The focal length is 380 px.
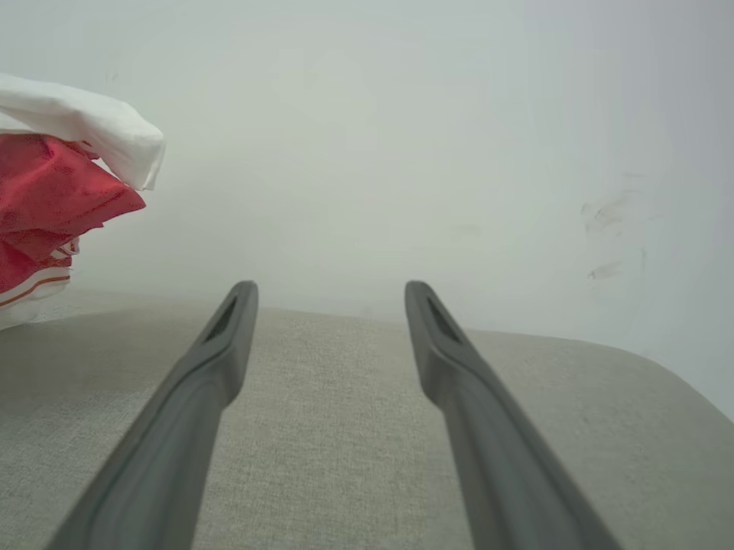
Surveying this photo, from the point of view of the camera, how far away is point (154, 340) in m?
0.33

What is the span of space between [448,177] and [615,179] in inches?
8.92

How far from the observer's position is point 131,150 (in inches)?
8.22

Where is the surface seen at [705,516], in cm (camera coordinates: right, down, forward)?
(21.5, 15.3, 24.6)

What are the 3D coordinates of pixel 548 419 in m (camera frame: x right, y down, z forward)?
(0.142, 0.114, 0.307)

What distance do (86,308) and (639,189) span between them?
72.0 cm

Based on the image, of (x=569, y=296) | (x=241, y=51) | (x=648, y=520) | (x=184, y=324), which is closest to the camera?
(x=648, y=520)

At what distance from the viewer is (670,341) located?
63.7cm

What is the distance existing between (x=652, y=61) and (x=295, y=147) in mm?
470

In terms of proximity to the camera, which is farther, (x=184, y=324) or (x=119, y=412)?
(x=184, y=324)

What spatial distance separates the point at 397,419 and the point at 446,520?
0.251 feet

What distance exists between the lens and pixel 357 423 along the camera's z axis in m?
0.27

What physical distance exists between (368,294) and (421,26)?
0.38m

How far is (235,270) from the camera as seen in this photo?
60.1cm

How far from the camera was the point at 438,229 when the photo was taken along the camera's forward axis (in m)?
0.57

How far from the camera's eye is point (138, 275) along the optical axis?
0.61m

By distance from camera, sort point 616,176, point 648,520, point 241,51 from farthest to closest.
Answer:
point 616,176, point 241,51, point 648,520

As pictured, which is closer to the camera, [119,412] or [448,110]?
[119,412]

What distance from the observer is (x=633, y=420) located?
32.3 cm

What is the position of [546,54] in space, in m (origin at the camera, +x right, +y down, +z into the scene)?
(0.225, -0.278, 0.484)

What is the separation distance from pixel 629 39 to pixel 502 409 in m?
0.60

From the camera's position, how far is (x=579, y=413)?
1.054 ft

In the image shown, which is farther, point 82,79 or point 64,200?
point 82,79
